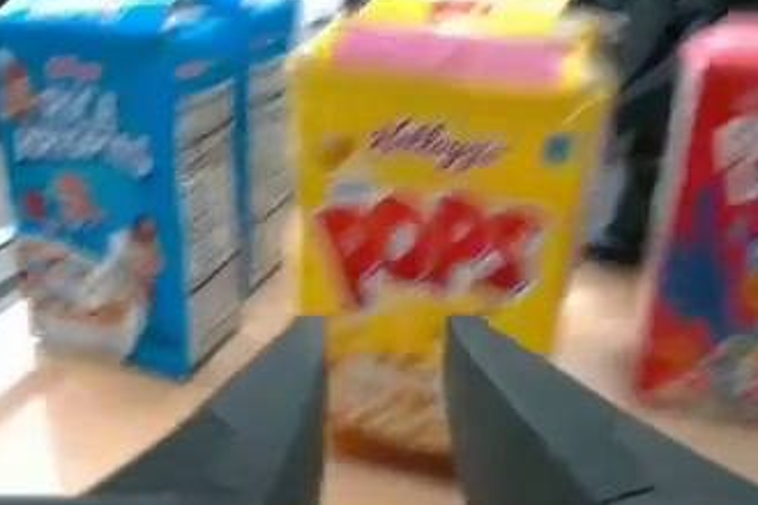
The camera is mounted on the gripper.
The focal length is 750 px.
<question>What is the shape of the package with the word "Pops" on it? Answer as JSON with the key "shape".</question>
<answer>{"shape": "rectangular box"}</answer>
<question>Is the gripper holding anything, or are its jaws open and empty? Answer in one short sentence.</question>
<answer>The gripper's jaws are open and do not appear to be holding anything.</answer>
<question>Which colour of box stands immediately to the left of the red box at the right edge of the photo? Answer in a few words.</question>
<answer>the yellow one</answer>
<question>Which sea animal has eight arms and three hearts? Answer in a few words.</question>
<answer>an octopus</answer>
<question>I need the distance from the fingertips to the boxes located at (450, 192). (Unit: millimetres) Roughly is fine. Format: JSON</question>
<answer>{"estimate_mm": 89}</answer>
